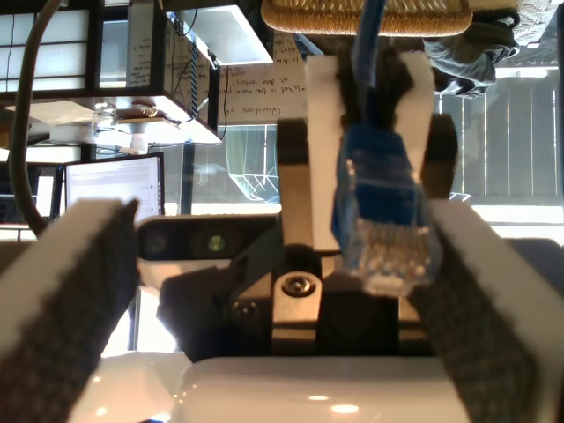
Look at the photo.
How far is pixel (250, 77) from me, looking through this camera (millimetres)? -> 2486mm
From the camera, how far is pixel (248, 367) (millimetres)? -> 113mm
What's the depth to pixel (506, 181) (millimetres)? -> 2913mm
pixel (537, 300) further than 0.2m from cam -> No
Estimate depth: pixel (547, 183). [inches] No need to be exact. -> 112in
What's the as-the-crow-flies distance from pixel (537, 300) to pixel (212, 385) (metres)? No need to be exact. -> 0.07m
